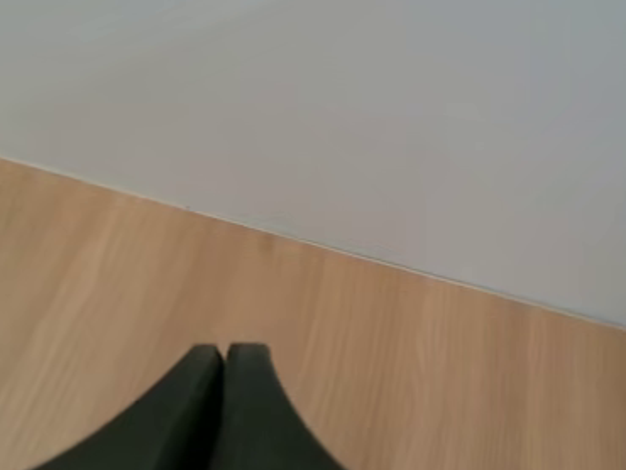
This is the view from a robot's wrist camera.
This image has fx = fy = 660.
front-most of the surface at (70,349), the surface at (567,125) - The surface at (567,125).
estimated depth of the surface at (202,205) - 53.6 centimetres.
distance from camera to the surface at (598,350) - 51.0 centimetres.
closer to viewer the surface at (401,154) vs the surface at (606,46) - The surface at (606,46).
